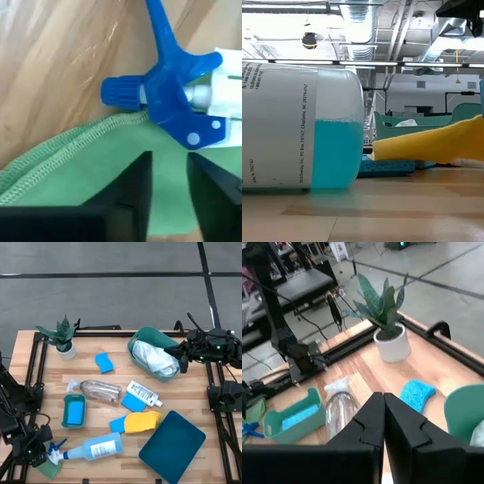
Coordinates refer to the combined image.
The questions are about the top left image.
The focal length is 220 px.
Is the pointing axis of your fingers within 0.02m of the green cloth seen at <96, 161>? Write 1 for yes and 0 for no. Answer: 0
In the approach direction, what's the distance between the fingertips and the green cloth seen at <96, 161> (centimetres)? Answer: 0.6cm
